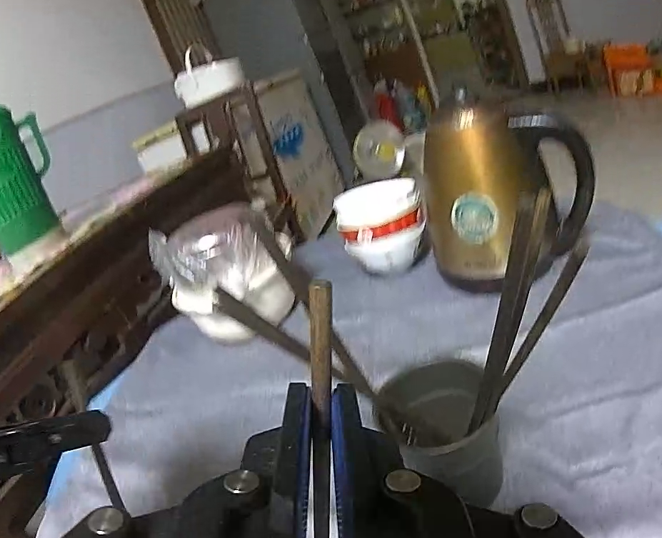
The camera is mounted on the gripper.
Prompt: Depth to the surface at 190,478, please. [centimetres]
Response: About 39.8 centimeters.

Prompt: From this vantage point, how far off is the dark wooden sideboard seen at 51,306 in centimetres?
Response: About 55.6 centimeters.

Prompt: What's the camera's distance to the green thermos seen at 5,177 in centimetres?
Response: About 59.7 centimeters.

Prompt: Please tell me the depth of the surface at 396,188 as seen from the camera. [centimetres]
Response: About 59.2 centimeters.

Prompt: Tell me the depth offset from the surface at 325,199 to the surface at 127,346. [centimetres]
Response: About -193.7 centimeters.

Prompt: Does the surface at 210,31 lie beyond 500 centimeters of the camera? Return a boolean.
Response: False

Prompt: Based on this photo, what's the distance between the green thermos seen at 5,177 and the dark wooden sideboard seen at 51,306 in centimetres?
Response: About 26.6 centimeters.

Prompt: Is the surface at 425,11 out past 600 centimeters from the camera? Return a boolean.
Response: False

